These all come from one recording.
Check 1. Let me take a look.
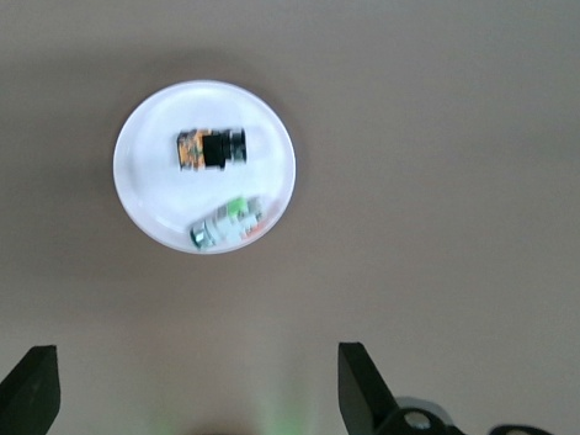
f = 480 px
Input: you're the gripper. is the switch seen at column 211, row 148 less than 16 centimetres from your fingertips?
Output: nope
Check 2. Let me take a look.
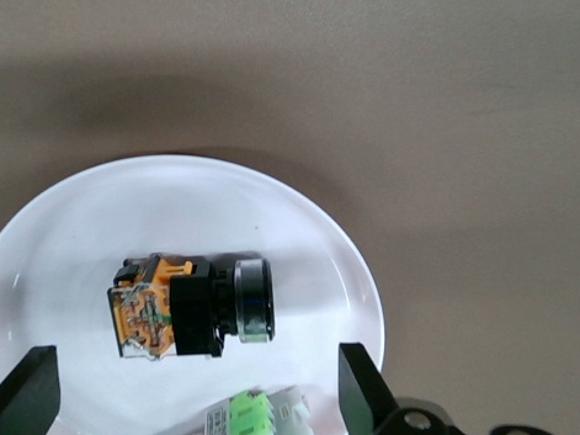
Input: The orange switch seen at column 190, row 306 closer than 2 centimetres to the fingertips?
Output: nope
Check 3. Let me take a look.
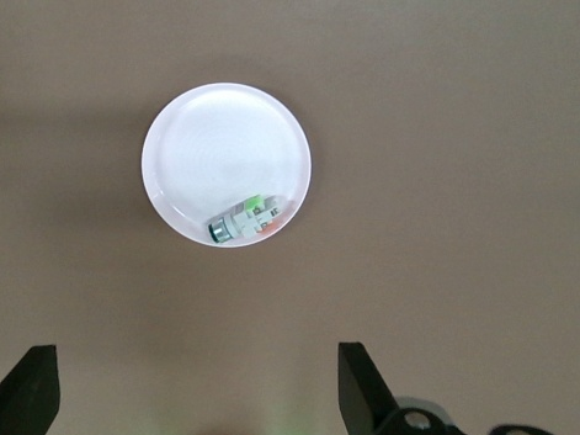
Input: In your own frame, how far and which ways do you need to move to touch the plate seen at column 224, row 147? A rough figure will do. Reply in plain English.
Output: The three-part move needed to put the fingertips on the plate seen at column 224, row 147 is 1 centimetre to the right, 5 centimetres up and 37 centimetres forward.
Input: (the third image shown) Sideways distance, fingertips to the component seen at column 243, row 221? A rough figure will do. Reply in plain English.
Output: The lateral move that lines the hand up with the component seen at column 243, row 221 is 3 centimetres to the right.
